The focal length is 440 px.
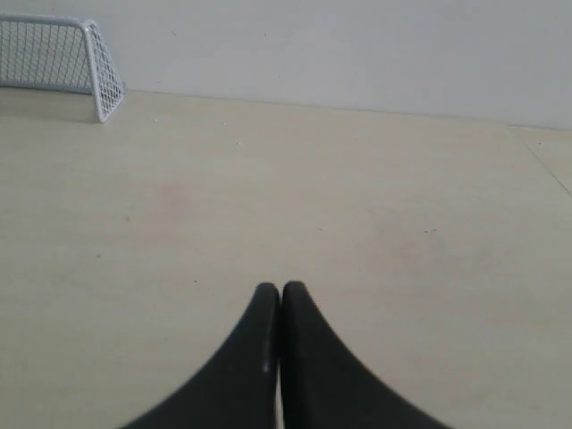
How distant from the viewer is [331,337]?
0.288 ft

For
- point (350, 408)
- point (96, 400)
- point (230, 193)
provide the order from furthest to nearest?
point (230, 193)
point (96, 400)
point (350, 408)

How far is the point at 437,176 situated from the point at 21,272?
0.440 metres

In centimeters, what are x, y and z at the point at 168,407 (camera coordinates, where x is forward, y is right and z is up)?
(6.3, -1.7, -3.0)

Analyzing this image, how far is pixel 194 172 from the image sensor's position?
0.490 metres

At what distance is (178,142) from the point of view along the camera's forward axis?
54.3cm

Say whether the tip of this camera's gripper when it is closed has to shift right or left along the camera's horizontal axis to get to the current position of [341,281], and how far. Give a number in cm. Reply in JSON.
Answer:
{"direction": "right", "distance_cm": 4.9}

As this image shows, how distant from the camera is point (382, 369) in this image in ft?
1.012

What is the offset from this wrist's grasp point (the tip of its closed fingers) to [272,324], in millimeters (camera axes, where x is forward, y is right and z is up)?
(-28, -2, 5)

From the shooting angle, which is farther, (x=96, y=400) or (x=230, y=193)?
(x=230, y=193)

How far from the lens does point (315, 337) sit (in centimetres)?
8.7

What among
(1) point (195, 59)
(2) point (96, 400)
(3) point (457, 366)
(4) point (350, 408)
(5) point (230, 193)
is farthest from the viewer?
(1) point (195, 59)

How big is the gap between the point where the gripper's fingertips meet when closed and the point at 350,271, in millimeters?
273

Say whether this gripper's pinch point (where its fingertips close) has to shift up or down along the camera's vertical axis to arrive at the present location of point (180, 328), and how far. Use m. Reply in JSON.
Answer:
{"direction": "down", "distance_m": 0.063}

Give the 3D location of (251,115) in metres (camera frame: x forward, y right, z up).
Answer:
(0.624, -0.047, 0.114)

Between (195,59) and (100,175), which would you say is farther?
(195,59)

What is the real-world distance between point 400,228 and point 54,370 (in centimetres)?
31.7

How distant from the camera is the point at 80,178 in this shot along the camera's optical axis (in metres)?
0.460

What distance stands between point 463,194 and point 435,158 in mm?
80

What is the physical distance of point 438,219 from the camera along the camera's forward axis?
1.511 ft

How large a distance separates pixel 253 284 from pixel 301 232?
8.3 centimetres

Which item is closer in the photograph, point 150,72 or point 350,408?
point 350,408

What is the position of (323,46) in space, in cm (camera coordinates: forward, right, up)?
(60.2, 5.3, 20.5)

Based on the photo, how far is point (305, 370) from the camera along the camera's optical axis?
0.249 feet

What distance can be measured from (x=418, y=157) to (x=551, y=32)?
0.793ft

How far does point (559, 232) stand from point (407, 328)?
0.236m

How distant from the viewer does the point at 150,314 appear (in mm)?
327
